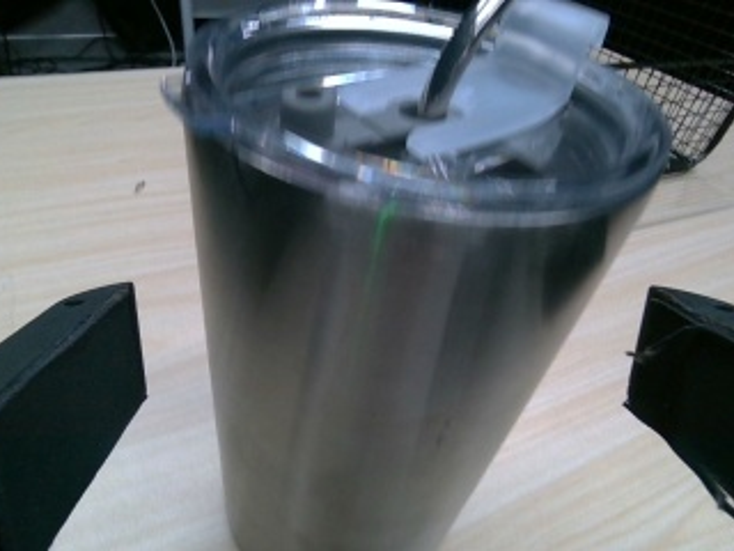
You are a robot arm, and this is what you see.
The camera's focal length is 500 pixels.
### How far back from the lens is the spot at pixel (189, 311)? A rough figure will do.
Roughly 10 in

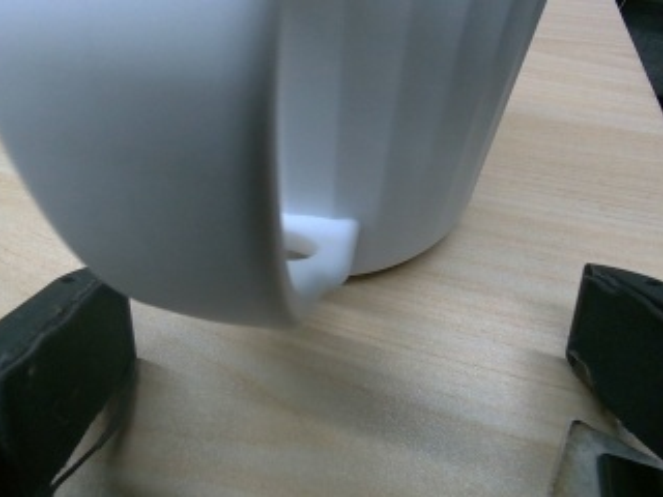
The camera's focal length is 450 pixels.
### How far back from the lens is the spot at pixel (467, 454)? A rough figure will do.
Roughly 3 in

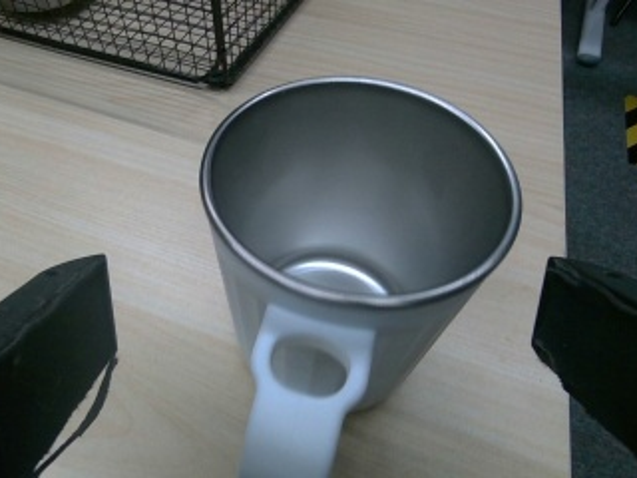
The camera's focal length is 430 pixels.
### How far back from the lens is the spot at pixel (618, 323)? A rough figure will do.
Roughly 3 in

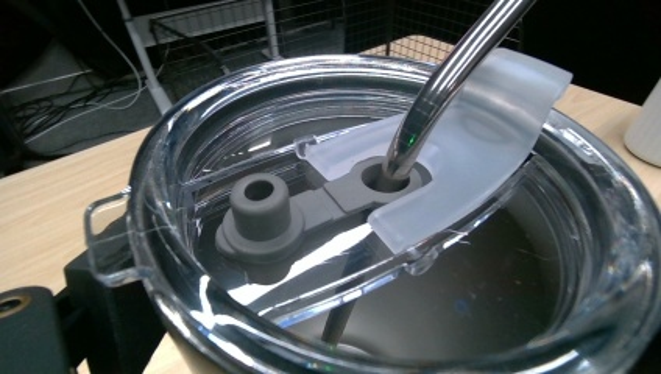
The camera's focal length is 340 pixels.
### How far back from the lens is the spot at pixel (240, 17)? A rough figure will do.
Roughly 79 in

